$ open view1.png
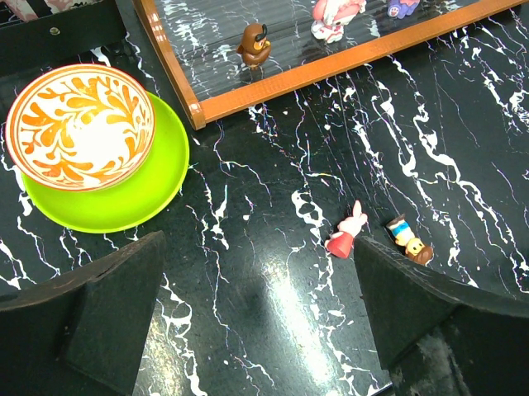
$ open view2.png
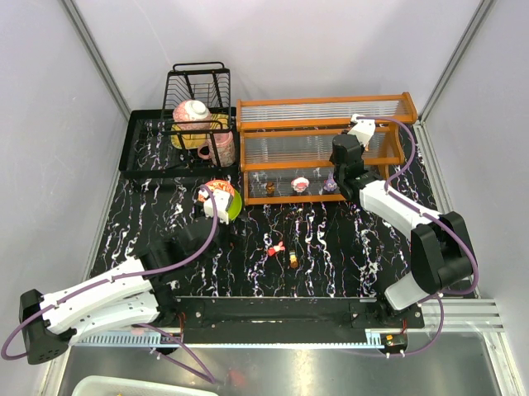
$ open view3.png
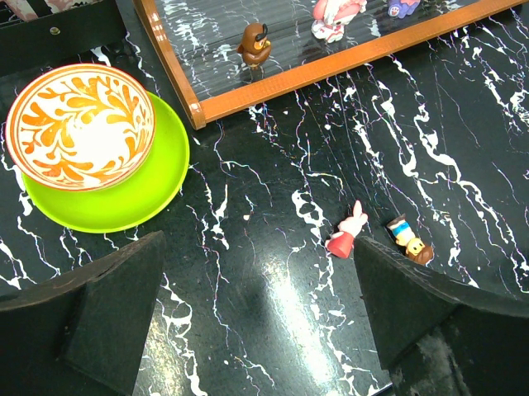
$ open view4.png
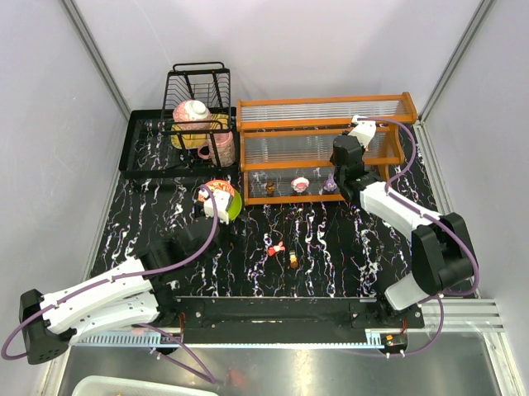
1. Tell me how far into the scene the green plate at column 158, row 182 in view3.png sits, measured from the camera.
The camera is separated from the green plate at column 158, row 182 in view3.png by 0.313 m.
